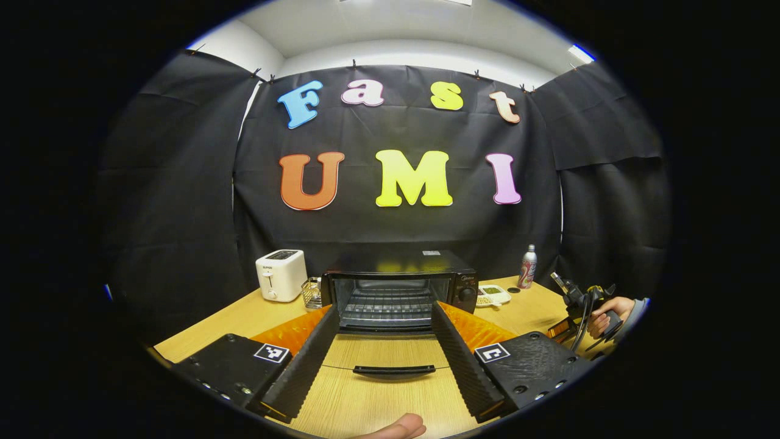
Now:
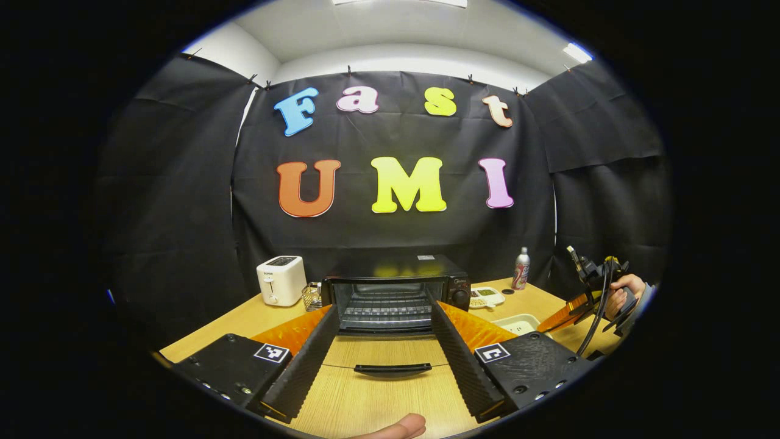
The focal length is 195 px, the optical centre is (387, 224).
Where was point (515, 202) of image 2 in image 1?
[523, 198]
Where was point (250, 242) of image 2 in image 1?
[251, 236]
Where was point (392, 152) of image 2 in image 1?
[397, 145]
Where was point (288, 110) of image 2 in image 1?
[292, 102]
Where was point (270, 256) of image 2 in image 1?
[270, 249]
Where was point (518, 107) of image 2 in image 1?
[525, 104]
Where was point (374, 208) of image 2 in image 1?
[378, 202]
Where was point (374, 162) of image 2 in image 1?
[379, 155]
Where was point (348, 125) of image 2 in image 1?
[353, 117]
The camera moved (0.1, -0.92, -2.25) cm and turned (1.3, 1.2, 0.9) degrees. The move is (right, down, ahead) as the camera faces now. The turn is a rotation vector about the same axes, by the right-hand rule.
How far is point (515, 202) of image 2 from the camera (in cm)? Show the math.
Same point in image 1: (523, 198)
Lens distortion: too large to triangulate
Estimated depth ≈ 83.4 cm
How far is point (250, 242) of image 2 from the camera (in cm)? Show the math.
Same point in image 1: (251, 236)
Lens distortion: too large to triangulate
Estimated depth ≈ 77.2 cm
